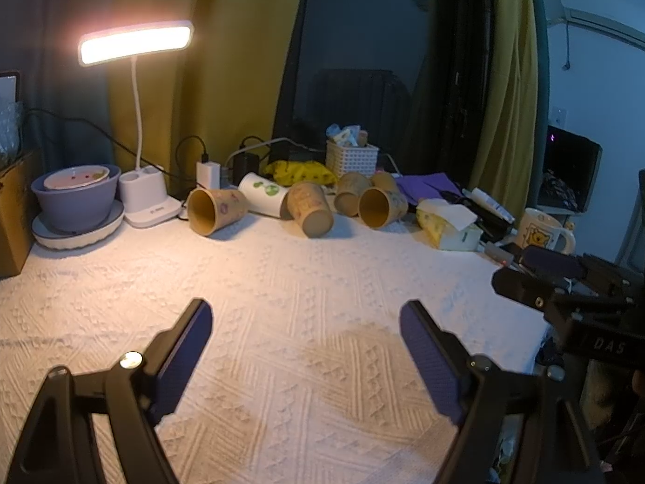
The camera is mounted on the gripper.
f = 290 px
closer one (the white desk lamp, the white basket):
the white desk lamp
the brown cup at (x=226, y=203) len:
9.5 cm
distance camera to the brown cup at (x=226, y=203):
41.8 cm
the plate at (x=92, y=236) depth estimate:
32.9 cm
